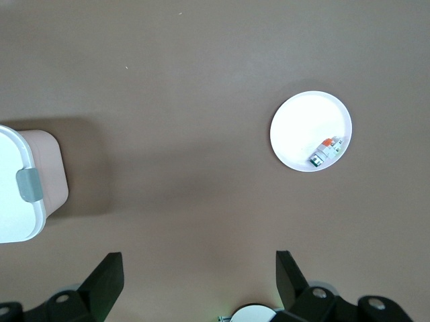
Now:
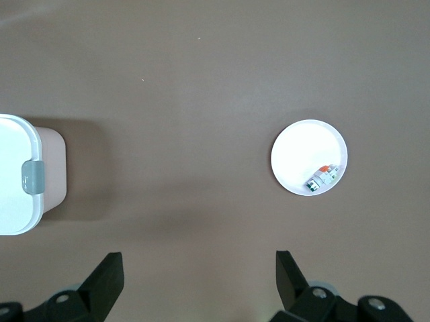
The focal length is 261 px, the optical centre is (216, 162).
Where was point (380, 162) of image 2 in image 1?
[388, 129]
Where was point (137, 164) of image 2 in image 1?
[133, 156]
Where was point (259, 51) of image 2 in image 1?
[248, 20]
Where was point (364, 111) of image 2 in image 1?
[368, 74]
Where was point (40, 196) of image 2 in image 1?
[40, 202]
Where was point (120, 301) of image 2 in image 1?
[137, 286]
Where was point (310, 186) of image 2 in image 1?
[314, 161]
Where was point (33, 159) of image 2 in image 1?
[25, 167]
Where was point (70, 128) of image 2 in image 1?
[60, 126]
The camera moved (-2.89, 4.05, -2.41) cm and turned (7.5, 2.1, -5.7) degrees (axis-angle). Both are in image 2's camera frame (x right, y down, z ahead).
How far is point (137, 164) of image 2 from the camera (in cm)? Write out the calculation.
Match in image 1: (133, 156)
Lens distortion: small
Corrected for the turn = (133, 156) rotated by (-7.5, -2.1, 5.7) degrees = (121, 181)
Shift in y = 181 - 164 = 17 px
Pixels from centre = 181 - 162 = 19 px
Depth = (focal length × move down - pixels from centre × move ahead) / shift = (261 × 4.05 - 19 × (-2.41)) / 17 = (1057.05 - (-45.79)) / 17 = 1102.84 / 17 = 64.9 cm
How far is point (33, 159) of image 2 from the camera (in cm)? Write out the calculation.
Match in image 1: (25, 167)
Lens distortion: small
Corrected for the turn = (25, 167) rotated by (-7.5, -2.1, 5.7) degrees = (7, 182)
Shift in x = 7 - 33 = -26 px
Pixels from centre = 7 - 216 = -209 px
Depth = (focal length × move right - pixels from centre × move ahead) / shift = (261 × (-2.89) - (-209) × (-2.41)) / (-26) = (-754.29 - 503.69) / (-26) = -1257.98 / (-26) = 48.4 cm
